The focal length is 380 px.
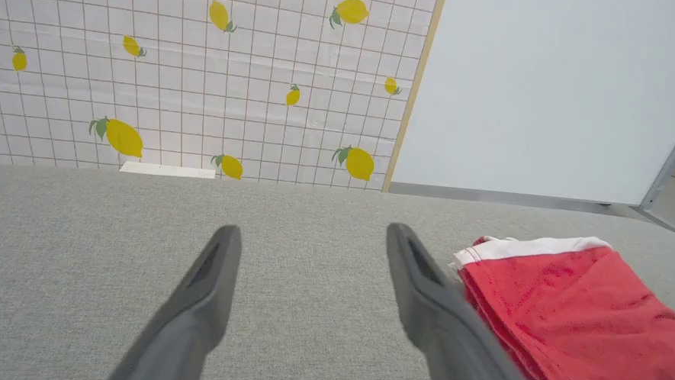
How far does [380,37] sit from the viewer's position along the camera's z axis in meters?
0.86

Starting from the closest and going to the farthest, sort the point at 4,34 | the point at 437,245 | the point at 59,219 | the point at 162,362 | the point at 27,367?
the point at 162,362
the point at 27,367
the point at 59,219
the point at 437,245
the point at 4,34

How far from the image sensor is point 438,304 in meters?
0.08

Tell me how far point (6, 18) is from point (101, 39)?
0.18 m

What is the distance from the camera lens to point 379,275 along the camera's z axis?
0.31 metres

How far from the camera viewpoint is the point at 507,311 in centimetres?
26.9

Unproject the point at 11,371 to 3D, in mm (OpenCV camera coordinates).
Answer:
(-175, 98, 172)

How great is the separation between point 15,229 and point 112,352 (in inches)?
6.41

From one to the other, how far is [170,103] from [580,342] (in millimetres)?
839

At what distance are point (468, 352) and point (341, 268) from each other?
246 millimetres

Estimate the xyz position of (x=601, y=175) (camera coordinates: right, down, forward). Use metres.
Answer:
(0.922, -0.052, 1.388)

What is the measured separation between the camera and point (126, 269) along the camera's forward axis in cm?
25.5

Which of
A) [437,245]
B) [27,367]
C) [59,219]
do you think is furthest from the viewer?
[437,245]

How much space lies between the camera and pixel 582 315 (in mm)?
265

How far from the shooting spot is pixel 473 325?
0.07 m

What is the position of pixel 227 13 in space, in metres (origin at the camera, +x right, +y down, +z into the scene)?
(-0.229, -0.368, 0.765)

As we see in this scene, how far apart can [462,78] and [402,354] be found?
0.98m

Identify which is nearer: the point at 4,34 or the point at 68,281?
the point at 68,281

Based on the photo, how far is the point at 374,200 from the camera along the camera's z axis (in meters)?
0.46

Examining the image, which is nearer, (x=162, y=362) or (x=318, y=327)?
(x=162, y=362)

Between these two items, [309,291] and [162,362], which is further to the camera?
[309,291]

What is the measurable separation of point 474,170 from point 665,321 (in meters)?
1.01

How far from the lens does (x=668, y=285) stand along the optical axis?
1.362 feet
